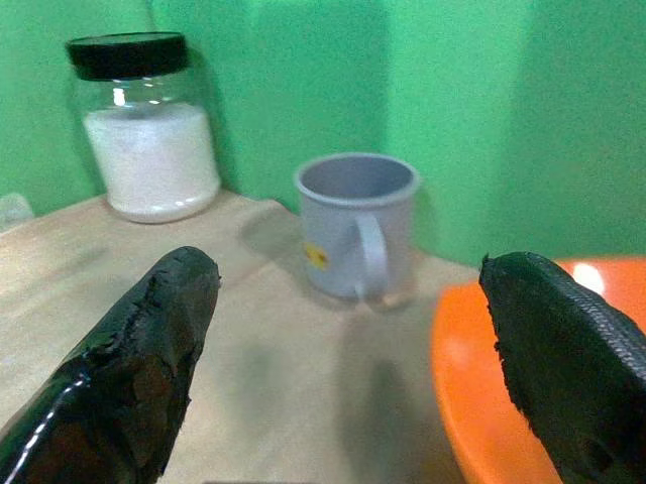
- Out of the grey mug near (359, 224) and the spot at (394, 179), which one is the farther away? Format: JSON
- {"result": "spot at (394, 179)"}
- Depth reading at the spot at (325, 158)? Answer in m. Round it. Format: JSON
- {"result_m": 0.31}
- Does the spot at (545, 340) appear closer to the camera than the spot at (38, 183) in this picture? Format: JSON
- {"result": true}
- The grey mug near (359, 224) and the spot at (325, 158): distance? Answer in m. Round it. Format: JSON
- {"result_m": 0.08}
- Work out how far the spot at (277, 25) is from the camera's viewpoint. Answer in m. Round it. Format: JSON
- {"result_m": 0.33}
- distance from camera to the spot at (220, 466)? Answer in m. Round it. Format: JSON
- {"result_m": 0.19}
